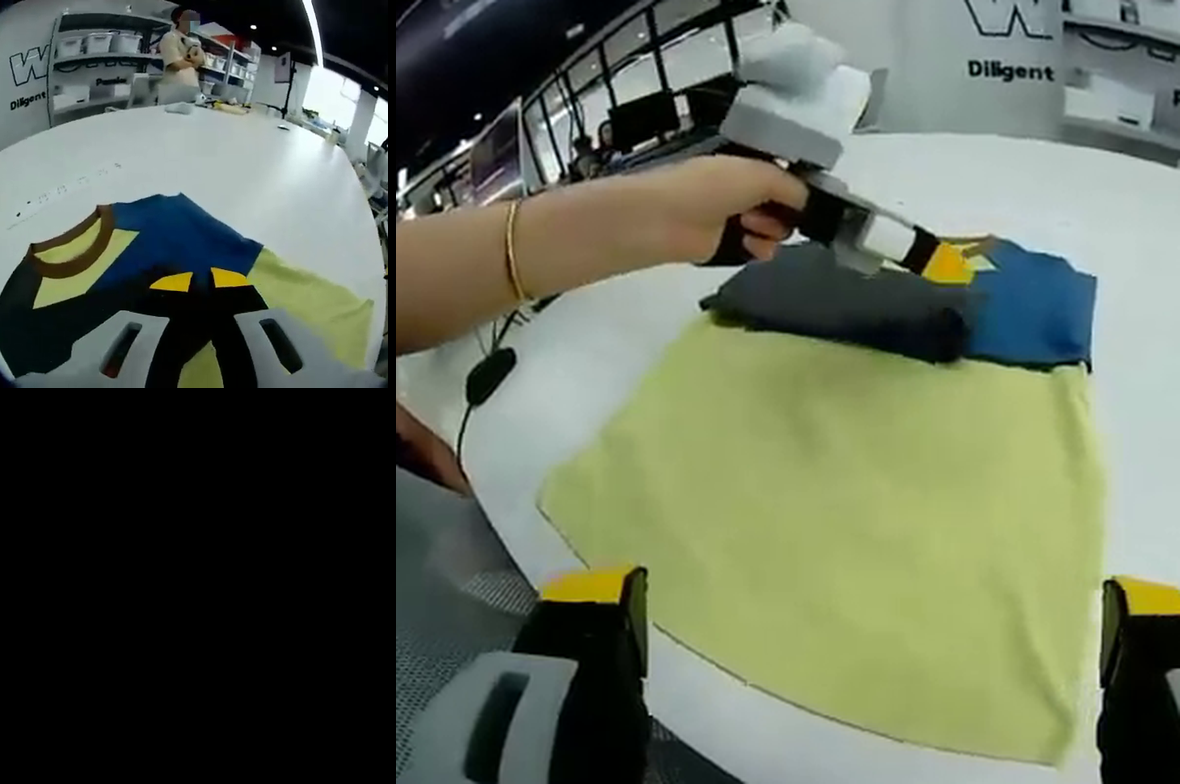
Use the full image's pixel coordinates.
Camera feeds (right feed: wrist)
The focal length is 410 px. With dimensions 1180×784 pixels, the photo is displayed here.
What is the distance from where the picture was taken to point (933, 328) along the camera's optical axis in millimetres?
297

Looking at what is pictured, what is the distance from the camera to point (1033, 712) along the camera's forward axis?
111 millimetres

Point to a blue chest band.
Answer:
(1028, 304)

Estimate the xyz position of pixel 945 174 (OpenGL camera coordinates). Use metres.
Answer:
(0.253, 0.371, -0.594)

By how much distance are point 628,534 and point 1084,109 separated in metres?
2.20

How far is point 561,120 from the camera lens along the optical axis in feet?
13.31

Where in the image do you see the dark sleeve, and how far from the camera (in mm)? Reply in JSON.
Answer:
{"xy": [842, 304], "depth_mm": 348}

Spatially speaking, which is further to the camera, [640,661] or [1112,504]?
[1112,504]

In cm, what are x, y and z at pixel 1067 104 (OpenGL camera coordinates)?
(118.5, 133.2, -121.0)

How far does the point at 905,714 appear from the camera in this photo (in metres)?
0.13

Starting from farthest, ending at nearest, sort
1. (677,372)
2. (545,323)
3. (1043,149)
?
(1043,149) → (545,323) → (677,372)

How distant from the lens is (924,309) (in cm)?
31.7

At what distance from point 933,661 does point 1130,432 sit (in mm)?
180

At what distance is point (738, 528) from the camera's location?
0.22 metres

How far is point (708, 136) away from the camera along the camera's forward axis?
6.830ft

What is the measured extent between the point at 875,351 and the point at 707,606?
0.21 m

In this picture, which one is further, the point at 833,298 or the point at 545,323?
the point at 545,323

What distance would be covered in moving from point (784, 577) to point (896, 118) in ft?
9.16

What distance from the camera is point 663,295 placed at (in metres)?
0.48
